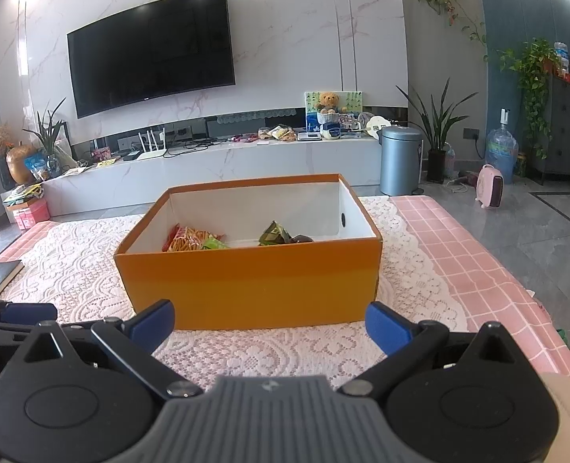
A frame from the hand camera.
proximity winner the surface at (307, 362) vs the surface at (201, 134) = the surface at (307, 362)
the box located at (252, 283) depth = 12.1 inches
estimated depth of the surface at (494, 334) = 2.8 inches
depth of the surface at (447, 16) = 59.3 inches
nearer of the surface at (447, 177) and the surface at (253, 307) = the surface at (253, 307)
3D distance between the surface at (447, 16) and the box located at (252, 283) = 93.3 inches
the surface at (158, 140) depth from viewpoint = 73.3 inches
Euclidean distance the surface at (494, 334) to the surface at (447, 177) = 87.0 inches
